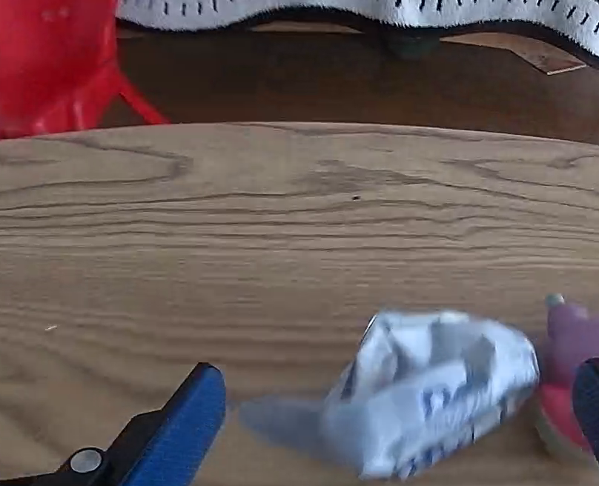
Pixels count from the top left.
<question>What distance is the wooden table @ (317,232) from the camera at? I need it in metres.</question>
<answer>roughly 0.239 metres</answer>
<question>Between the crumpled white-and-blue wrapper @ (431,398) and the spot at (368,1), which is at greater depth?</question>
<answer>the spot at (368,1)</answer>
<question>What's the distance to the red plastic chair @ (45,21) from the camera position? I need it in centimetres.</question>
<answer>roughly 69.3 centimetres</answer>
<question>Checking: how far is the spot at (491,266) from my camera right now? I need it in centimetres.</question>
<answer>roughly 21.9 centimetres</answer>
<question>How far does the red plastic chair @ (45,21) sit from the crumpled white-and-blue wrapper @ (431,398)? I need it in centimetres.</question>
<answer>roughly 90.7 centimetres</answer>
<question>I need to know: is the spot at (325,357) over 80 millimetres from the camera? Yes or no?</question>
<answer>yes</answer>
